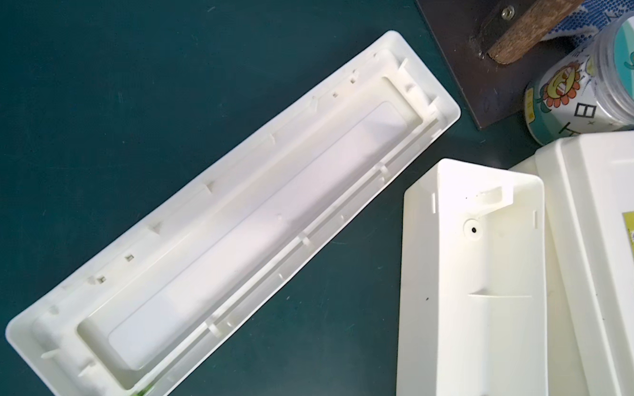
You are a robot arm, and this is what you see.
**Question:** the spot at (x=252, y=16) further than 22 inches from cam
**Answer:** no

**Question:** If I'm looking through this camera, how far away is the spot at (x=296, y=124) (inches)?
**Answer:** 10.7 inches

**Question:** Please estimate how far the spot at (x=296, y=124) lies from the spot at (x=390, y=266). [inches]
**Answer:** 5.4 inches

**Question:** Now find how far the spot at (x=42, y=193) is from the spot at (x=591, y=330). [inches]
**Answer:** 15.5 inches

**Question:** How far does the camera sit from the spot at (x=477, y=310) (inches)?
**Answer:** 10.3 inches

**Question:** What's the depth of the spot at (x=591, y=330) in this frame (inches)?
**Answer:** 7.7 inches

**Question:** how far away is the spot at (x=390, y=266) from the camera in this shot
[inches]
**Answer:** 10.4 inches

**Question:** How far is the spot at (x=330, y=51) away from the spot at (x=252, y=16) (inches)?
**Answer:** 2.9 inches

